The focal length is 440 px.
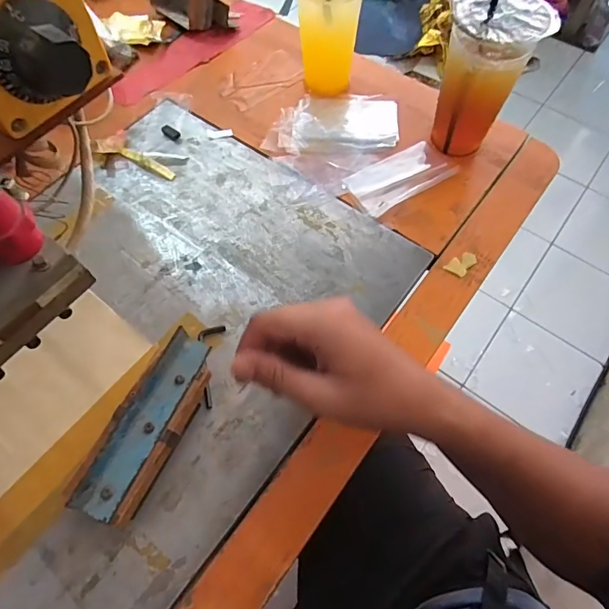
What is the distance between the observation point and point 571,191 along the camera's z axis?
158.1 cm

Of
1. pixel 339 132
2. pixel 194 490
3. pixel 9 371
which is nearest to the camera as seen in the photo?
pixel 194 490

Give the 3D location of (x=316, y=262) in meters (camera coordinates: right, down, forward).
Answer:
(0.012, -0.043, 0.447)

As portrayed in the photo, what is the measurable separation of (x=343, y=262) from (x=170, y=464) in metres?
0.245

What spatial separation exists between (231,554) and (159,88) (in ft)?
1.823

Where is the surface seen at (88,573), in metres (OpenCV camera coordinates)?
(-0.161, 0.201, 0.332)

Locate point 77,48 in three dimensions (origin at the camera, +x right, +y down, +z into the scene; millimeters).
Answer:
(-109, -123, 210)

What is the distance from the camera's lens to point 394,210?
0.476m

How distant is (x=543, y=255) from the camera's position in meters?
1.454

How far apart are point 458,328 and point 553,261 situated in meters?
0.430

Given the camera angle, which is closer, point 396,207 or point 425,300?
point 425,300

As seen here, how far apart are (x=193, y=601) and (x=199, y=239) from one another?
12.59 inches

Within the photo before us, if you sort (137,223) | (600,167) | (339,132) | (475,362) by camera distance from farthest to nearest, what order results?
(600,167) > (475,362) > (339,132) > (137,223)

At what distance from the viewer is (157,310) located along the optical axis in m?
0.428

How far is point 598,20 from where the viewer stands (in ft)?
6.544

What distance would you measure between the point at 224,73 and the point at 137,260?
30.8cm

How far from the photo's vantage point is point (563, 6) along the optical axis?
2085 mm

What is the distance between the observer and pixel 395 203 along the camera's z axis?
479 millimetres

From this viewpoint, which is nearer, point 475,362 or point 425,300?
point 425,300

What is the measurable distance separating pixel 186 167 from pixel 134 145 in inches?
3.06

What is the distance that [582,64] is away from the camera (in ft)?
6.515

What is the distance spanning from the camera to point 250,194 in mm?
491

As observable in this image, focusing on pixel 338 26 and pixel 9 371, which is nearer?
pixel 9 371
